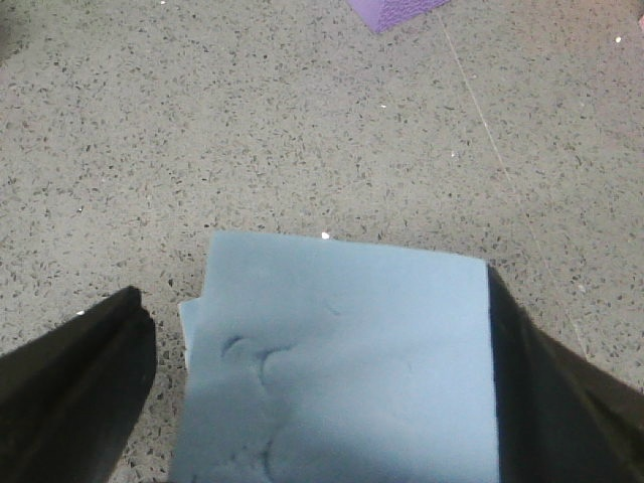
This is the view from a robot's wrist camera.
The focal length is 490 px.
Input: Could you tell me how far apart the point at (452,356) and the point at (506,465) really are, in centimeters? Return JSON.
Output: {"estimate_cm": 2.1}
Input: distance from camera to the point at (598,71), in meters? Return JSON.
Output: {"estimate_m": 0.294}
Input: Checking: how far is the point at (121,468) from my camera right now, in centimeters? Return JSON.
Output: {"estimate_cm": 18.3}
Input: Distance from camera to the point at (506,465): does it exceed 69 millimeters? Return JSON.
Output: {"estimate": true}
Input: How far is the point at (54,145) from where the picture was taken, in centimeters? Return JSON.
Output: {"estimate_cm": 23.1}
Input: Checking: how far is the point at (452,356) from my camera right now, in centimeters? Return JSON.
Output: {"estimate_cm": 9.6}
